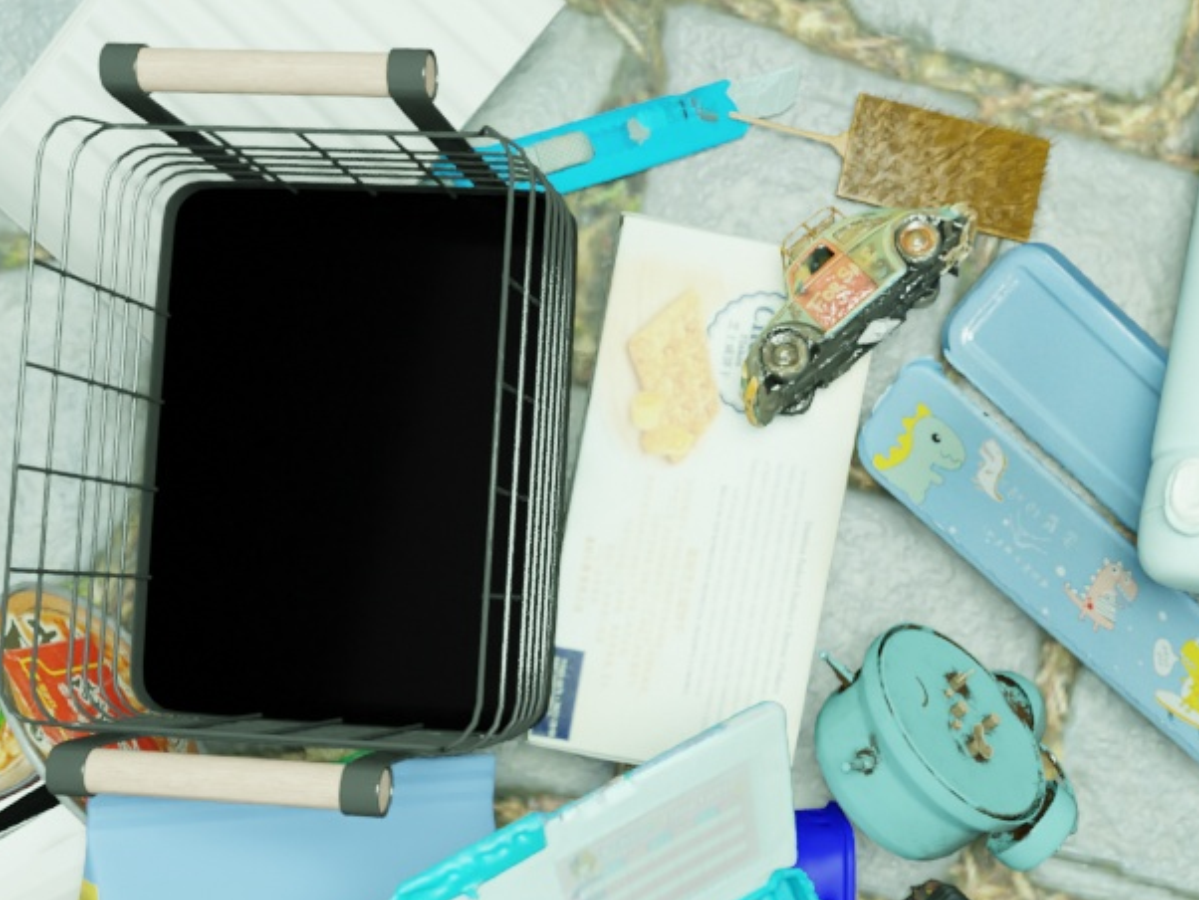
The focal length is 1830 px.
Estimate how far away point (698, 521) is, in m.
0.690
